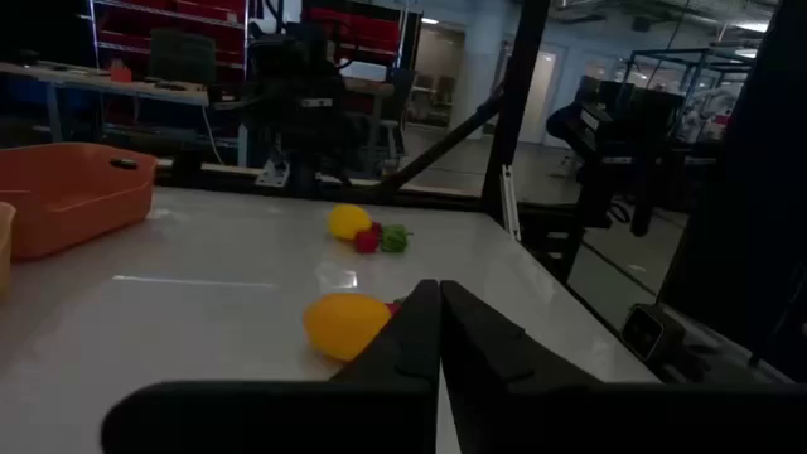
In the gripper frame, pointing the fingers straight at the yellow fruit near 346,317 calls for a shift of 2 in to the left and 5 in down.
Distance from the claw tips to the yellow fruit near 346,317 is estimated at 10 in.
